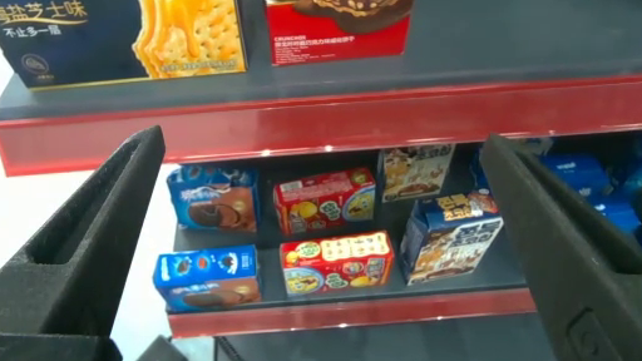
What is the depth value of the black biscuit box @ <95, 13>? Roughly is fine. 24 cm.
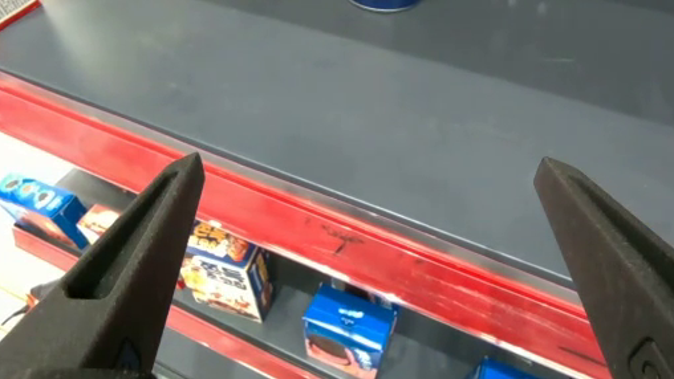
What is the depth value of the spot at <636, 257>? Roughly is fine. 9 cm.
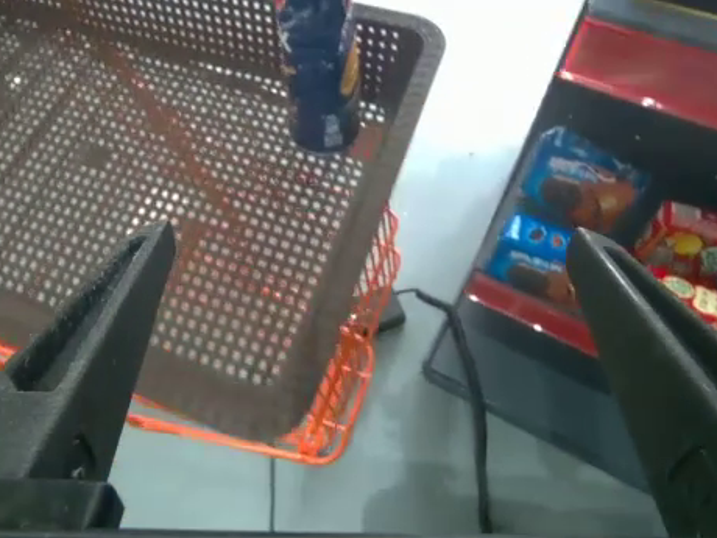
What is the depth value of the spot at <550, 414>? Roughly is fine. 105 cm.
